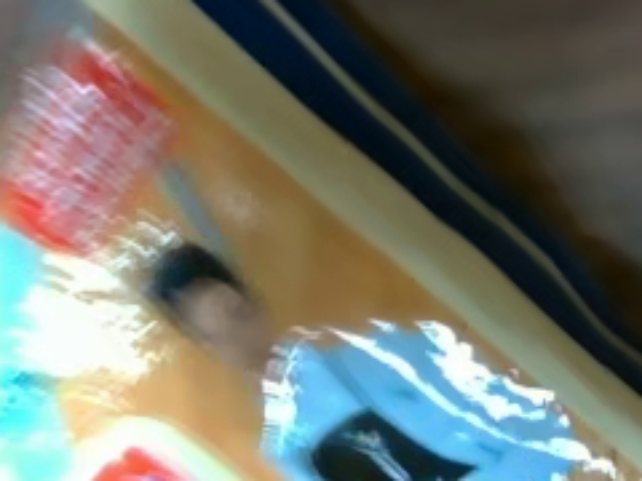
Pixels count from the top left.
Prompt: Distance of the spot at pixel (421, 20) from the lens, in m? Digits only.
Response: 0.130

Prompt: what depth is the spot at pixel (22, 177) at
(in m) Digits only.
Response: 0.128

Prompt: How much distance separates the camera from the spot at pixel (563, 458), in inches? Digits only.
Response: 5.2

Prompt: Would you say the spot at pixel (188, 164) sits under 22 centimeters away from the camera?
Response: Yes

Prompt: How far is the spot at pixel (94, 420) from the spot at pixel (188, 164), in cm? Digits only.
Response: 5.2

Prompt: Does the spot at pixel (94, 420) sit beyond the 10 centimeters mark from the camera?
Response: Yes

